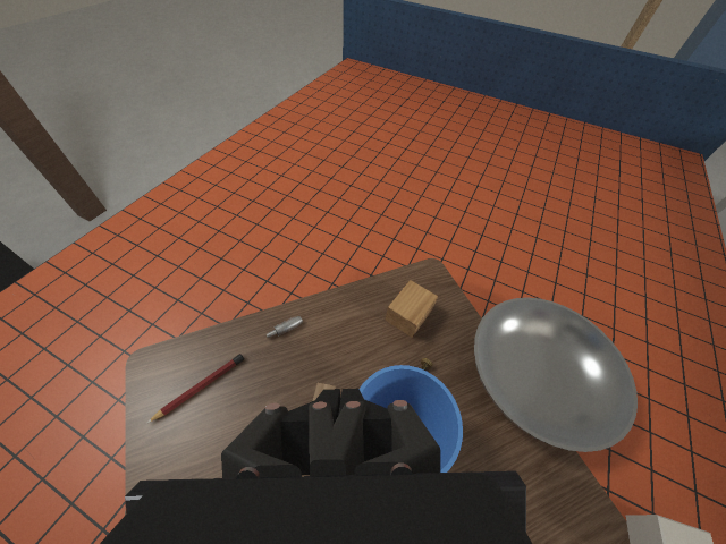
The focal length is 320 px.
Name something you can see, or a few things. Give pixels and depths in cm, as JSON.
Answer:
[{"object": "bolt", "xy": [425, 364], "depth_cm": 32.4}, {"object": "block", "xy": [411, 308], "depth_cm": 33.8}, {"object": "bowl", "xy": [555, 374], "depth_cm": 33.0}, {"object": "pencil", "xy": [197, 388], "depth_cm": 30.0}, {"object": "plug", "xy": [285, 326], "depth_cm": 33.8}]

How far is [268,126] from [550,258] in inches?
20.16

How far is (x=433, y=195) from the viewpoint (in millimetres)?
496

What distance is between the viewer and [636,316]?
383 millimetres

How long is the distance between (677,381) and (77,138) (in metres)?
2.832

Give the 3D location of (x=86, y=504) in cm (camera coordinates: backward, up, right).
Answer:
(-25.0, -18.0, -21.3)

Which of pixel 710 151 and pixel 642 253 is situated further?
pixel 710 151

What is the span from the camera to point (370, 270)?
40.3 centimetres

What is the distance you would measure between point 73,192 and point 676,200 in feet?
6.816

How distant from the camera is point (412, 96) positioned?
68.8 centimetres

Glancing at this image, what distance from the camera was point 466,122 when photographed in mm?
634

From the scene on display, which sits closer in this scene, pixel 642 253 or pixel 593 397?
pixel 593 397

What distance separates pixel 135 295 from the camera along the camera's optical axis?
363 mm

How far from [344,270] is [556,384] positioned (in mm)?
256

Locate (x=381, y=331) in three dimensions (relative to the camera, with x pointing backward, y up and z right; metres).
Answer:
(-0.353, -0.065, 0.020)

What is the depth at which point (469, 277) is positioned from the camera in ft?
1.328

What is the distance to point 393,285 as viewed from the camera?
39.1cm

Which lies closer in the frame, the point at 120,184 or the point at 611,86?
the point at 611,86
